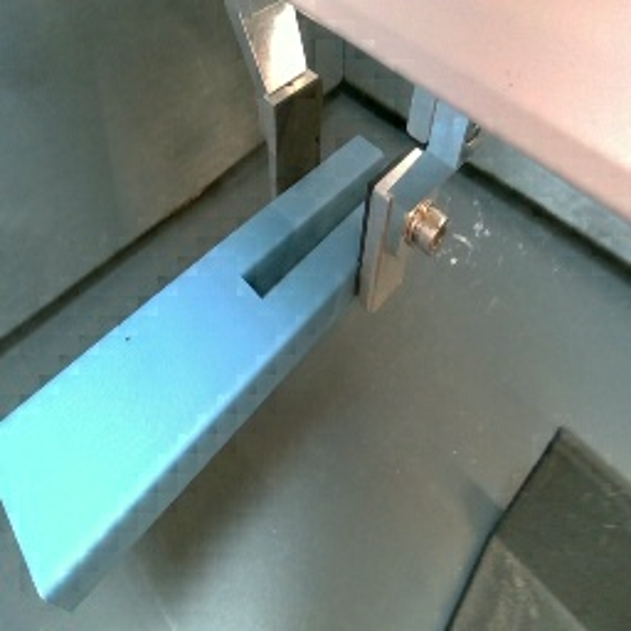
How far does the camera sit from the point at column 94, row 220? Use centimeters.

20.6 centimeters

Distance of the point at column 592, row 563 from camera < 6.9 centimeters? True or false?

False

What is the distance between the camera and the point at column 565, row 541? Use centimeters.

13.8 centimeters

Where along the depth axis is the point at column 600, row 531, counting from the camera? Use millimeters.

132 millimeters

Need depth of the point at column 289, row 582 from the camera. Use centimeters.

14.8 centimeters

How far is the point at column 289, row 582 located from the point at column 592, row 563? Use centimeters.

10.8 centimeters

